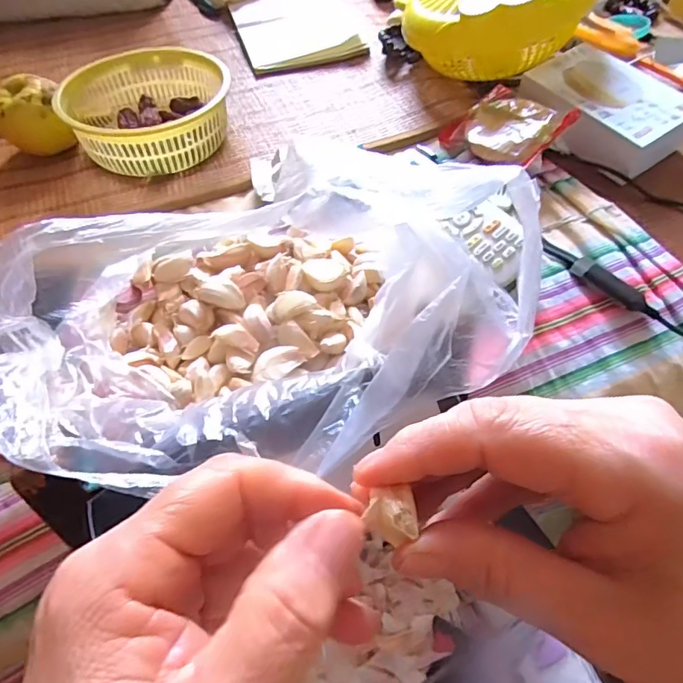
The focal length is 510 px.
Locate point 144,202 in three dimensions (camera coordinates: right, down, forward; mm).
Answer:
(-172, -122, 447)

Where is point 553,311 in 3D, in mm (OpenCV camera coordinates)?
(158, -23, 382)

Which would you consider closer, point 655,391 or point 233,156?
point 655,391

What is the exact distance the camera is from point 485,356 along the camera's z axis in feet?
0.698

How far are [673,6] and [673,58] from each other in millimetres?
95

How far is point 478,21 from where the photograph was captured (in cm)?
45.7

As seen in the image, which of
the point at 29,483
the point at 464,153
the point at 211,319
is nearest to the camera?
the point at 29,483

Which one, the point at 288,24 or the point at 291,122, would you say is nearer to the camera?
the point at 291,122

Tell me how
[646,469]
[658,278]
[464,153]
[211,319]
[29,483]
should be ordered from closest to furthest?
[646,469], [29,483], [211,319], [658,278], [464,153]

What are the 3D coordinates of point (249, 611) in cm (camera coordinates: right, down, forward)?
(-2.1, 6.2, 11.8)

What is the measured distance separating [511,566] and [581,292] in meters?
0.296

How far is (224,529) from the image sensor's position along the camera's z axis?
0.142 m

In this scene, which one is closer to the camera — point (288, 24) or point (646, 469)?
point (646, 469)

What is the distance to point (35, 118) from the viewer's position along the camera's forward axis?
1.479 ft

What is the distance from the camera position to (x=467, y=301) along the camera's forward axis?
21.6 cm

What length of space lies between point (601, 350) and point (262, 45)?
0.512 meters

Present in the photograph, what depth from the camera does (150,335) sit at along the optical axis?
1.136ft

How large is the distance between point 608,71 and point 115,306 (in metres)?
0.479

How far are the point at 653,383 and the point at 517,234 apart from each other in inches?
5.64

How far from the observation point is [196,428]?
23.4cm

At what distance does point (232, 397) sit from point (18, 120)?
379mm

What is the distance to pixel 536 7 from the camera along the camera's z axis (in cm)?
44.4

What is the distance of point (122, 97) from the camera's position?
20.46 inches
